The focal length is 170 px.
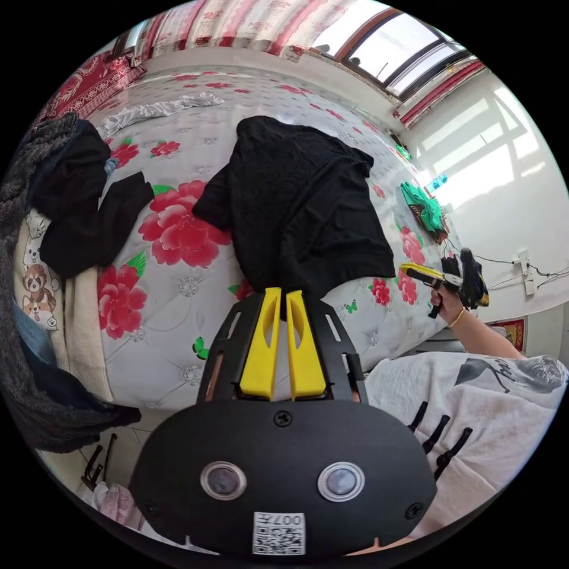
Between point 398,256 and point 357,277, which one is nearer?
point 357,277

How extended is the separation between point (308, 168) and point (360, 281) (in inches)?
14.30

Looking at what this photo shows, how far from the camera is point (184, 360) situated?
0.228m

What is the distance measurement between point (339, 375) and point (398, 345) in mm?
496

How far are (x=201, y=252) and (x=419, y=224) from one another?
100.4 cm

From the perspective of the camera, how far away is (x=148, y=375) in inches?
7.88

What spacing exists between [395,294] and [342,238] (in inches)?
9.97

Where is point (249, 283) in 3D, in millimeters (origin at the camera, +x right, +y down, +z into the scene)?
(-67, -11, 296)

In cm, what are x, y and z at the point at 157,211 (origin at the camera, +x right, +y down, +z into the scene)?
(-26.4, -15.9, 25.9)

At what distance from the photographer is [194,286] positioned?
0.263m

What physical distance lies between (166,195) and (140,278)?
0.187 meters

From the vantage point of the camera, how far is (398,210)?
0.616 metres

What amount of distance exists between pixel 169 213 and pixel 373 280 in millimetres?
519

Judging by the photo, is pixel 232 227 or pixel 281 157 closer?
pixel 232 227

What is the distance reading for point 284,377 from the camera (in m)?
0.283

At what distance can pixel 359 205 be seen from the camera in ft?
1.474

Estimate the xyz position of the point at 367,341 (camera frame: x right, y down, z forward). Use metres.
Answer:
(0.201, 0.129, 0.371)

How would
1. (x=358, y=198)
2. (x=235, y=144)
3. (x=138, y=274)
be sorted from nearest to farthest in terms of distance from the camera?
(x=138, y=274), (x=235, y=144), (x=358, y=198)

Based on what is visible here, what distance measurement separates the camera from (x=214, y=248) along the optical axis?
0.288 meters

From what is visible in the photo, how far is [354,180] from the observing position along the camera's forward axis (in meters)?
0.467

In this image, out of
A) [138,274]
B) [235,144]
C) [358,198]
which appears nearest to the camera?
[138,274]

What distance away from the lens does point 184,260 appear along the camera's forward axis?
264mm

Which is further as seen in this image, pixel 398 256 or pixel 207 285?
pixel 398 256
